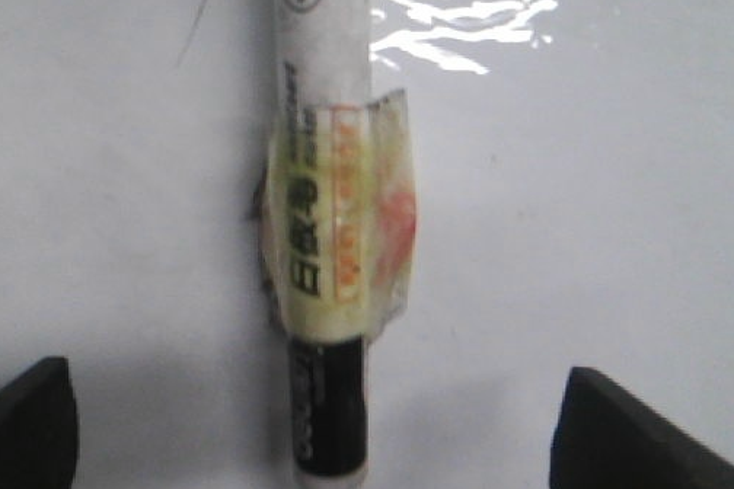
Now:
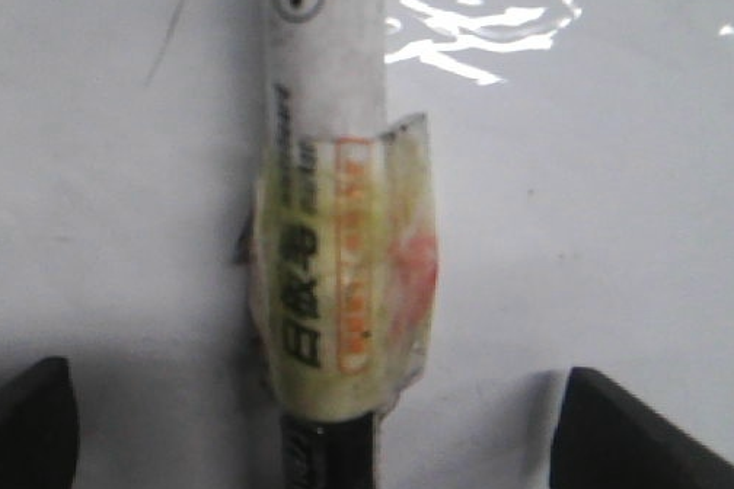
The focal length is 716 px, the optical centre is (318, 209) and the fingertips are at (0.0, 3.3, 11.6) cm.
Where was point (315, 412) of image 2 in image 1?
[316, 334]
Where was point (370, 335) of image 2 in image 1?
[360, 269]
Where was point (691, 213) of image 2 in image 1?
[628, 176]
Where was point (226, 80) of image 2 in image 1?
[243, 62]
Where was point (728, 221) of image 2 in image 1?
[660, 183]
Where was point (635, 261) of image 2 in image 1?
[582, 217]
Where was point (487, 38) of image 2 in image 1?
[456, 28]
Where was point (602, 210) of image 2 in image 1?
[553, 174]
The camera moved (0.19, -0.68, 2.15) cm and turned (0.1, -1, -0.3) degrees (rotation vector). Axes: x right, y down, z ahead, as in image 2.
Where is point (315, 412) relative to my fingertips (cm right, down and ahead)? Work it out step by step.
Match in image 1: (316, 334)
Lens distortion: small
Corrected for the turn = (316, 334) rotated by (-0.1, 1, 0.3) degrees = (328, 335)
Shift in y = 335 - 412 = -77 px
Pixels from centre = 335 - 209 = 126 px
Depth = (focal length × move down - pixels from centre × move ahead) / shift = (716 × (-0.68) - 126 × 2.15) / (-77) = (-486.88 - 270.9) / (-77) = -757.78 / (-77) = 9.8 cm
Right of the camera = (x - centre x) × depth / focal length = (315 - 318) × 9.8 / 716 = 0.0 cm
Down from the camera = (y - centre y) × depth / focal length = (412 - 209) × 9.8 / 716 = 2.8 cm
From the fingertips = (right, down, depth) - fingertips = (0.0, 2.8, 9.8) - (0.0, 3.3, 11.6) = (0.0, -0.5, -1.8) cm
Would closing now pinch that exact spot? maybe
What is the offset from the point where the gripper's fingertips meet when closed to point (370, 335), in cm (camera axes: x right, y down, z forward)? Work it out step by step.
Match in image 1: (360, 269)
Lens distortion: small
Corrected for the turn = (360, 269) rotated by (-0.1, 1, 0.3) degrees = (372, 271)
Shift in y = 271 - 335 = -64 px
Pixels from centre = 271 - 209 = 62 px
Depth = (focal length × move down - pixels from centre × move ahead) / shift = (716 × (-0.68) - 62 × 2.15) / (-64) = (-486.88 - 133.3) / (-64) = -620.18 / (-64) = 9.7 cm
Right of the camera = (x - centre x) × depth / focal length = (370 - 318) × 9.7 / 716 = 0.7 cm
Down from the camera = (y - centre y) × depth / focal length = (335 - 209) × 9.7 / 716 = 1.7 cm
From the fingertips = (right, down, depth) - fingertips = (0.7, 1.7, 9.7) - (0.0, 3.3, 11.6) = (0.7, -1.6, -1.9) cm
Would closing now pinch that exact spot? no
